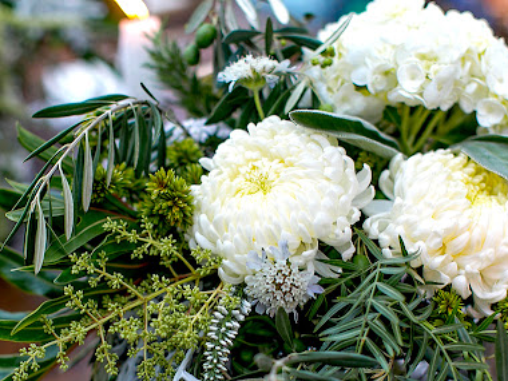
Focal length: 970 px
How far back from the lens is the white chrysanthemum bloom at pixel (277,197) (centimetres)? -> 55.8 centimetres
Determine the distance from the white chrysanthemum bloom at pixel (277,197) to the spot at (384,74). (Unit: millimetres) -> 113 millimetres
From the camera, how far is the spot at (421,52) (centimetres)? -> 59.0 centimetres
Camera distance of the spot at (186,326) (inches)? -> 21.9 inches
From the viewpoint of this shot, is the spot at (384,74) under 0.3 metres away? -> no
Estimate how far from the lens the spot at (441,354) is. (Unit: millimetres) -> 557 millimetres
